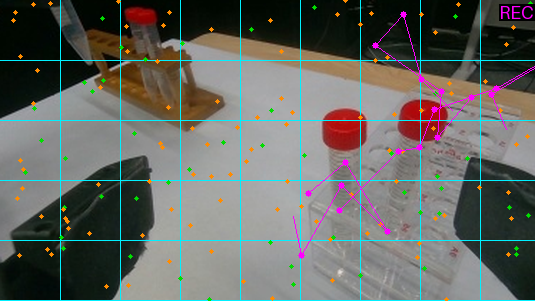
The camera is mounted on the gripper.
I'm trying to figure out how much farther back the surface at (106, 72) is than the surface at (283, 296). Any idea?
11.0 inches

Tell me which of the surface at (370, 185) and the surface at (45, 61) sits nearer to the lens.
The surface at (370, 185)

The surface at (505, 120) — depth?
8.5 inches

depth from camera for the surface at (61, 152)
15.1 inches

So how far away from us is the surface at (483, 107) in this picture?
9.0 inches

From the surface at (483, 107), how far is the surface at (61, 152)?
17.5 inches

